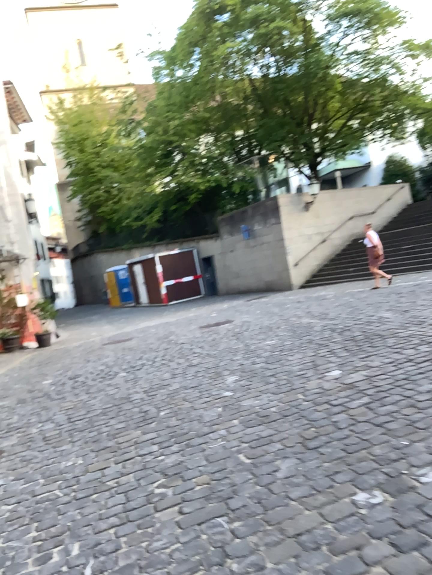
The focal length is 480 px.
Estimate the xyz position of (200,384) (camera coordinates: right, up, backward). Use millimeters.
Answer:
(-151, -1056, -4941)

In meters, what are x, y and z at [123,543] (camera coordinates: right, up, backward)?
(-0.44, -1.27, -2.33)

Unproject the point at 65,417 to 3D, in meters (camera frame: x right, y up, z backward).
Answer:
(-1.46, -1.34, -4.72)

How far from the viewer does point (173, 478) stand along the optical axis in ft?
9.49

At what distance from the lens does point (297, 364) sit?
4980 millimetres

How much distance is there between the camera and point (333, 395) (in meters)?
3.79

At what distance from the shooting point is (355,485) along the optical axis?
2.40m

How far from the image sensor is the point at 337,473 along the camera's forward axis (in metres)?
2.55

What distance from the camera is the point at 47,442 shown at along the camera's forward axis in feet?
13.5

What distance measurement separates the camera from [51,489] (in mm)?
3107

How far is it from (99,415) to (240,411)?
4.84ft

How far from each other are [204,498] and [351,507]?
2.55 feet

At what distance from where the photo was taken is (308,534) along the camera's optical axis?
6.90ft

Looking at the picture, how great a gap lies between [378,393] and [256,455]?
3.91ft

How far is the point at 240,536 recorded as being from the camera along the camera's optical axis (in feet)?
7.18
